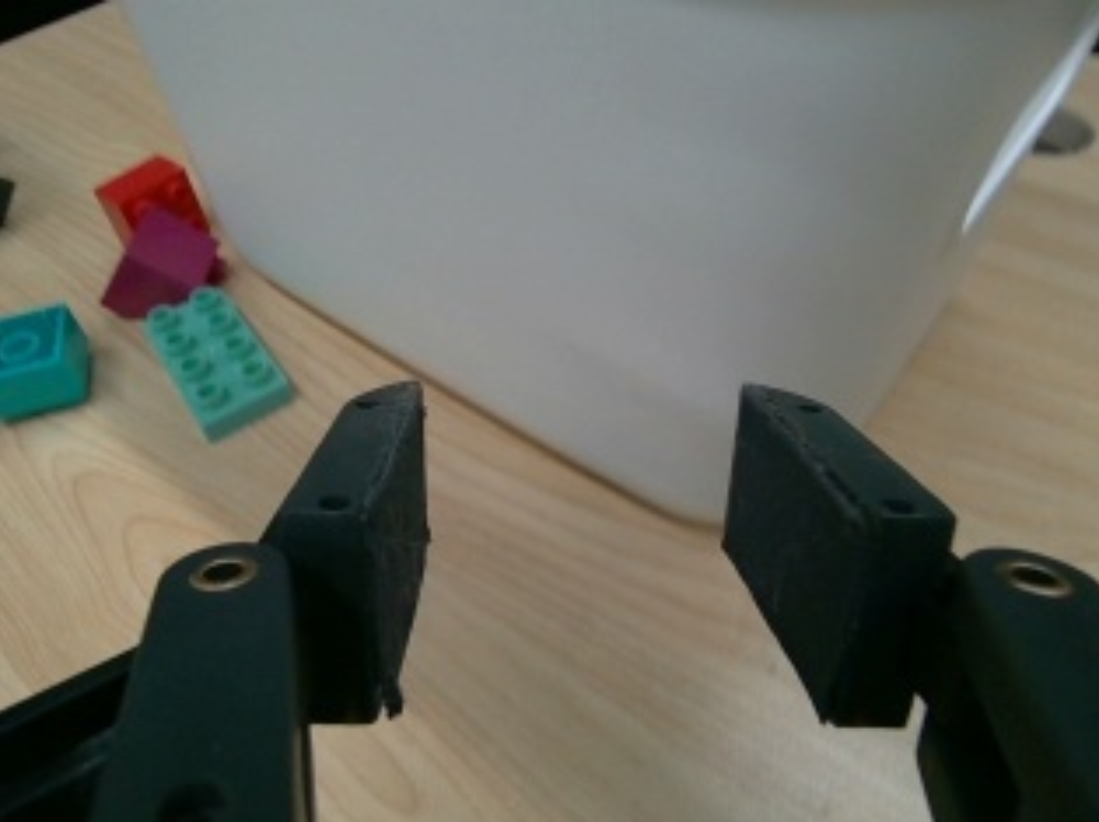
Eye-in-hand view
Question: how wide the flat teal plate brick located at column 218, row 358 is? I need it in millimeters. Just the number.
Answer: 31

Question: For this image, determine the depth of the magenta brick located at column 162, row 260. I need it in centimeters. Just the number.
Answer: 28.0

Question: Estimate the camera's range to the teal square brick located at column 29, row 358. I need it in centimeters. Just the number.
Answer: 25.5

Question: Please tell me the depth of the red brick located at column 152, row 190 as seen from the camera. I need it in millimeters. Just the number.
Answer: 301

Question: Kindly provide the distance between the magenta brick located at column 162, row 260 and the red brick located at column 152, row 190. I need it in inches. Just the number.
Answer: 1.6

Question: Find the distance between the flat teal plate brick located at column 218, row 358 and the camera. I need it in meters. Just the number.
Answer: 0.263

